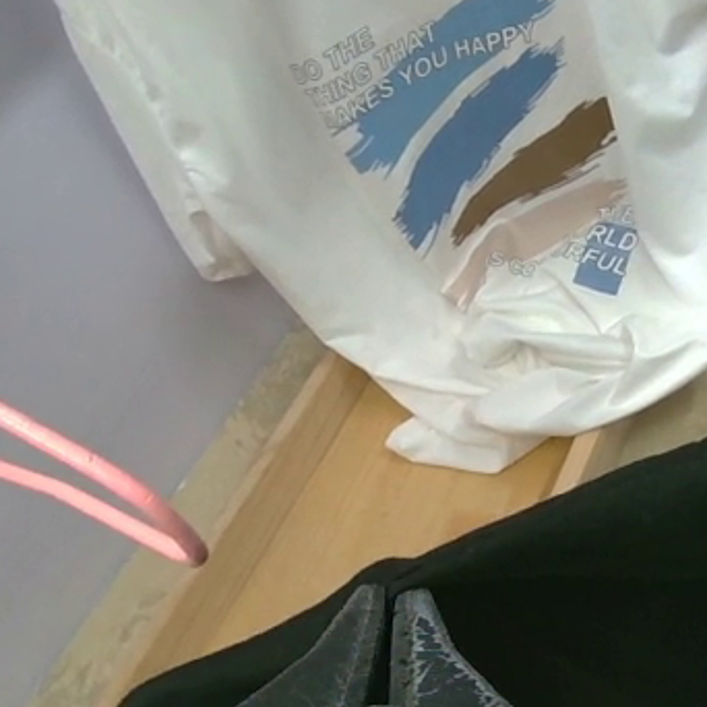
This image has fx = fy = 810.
> By how much should the gripper move forward to bring its tips level with the t-shirt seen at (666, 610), in mm? Digits only.
7
> How far across, left or right, is the t-shirt from the jaws, in mm? Digits only. Count left as positive.
-55
